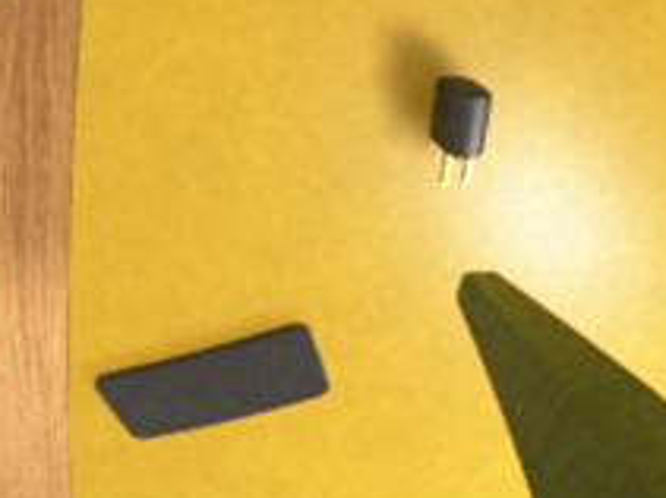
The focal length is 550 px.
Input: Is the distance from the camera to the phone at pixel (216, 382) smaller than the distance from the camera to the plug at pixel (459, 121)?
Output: No.
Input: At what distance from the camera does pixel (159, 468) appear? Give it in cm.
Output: ~41.8 cm.
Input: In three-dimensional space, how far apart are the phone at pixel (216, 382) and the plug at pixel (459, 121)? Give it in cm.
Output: ~22.5 cm.
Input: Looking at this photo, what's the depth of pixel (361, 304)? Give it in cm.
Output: ~35.2 cm.
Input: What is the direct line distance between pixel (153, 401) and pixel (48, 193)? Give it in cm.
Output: ~83.0 cm.
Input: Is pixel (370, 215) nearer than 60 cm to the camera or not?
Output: Yes.
